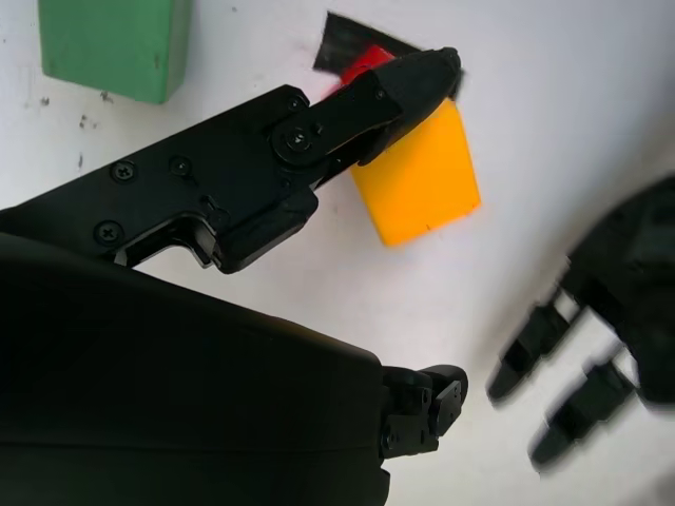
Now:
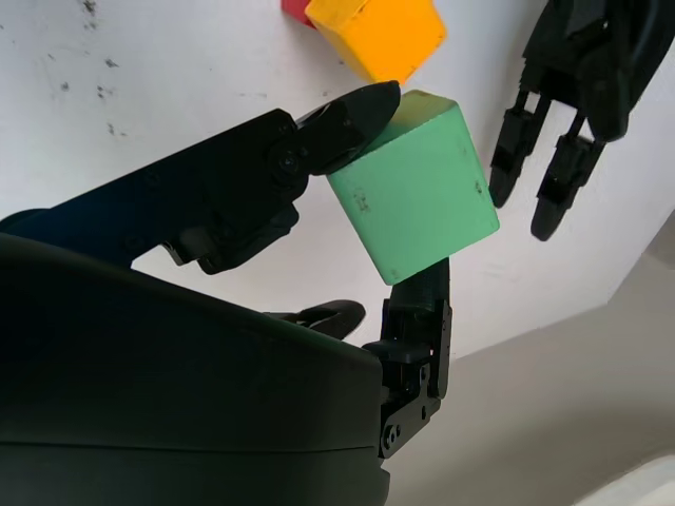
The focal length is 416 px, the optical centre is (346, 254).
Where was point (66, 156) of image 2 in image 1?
[19, 174]
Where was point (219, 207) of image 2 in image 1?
on the gripper
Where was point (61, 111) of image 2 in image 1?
[32, 127]
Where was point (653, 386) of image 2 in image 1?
out of view
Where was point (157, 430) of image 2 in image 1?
on the gripper
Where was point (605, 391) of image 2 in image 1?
out of view
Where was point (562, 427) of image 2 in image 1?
out of view
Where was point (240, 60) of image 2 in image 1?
hidden
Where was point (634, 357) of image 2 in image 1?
out of view
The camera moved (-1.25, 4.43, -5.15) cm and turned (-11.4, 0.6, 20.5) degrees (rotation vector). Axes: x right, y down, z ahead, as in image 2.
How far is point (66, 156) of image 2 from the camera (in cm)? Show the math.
Match in image 1: (19, 174)
Lens distortion: small
Corrected for the turn = (19, 174) rotated by (11.4, -0.6, -20.5) degrees = (-21, 213)
Shift in x = -21 - 66 = -87 px
Pixels from centre = -21 - 346 = -367 px
Depth = (focal length · move right - pixels from centre · move ahead) / shift = (416 · (-1.25) - (-367) · (-5.15)) / (-87) = (-520 - 1890.05) / (-87) = -2410.05 / (-87) = 27.7 cm
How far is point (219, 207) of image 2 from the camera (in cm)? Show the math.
Match in image 1: it moves with the camera, so can't triangulate
Depth by eye ≈ 8.2 cm
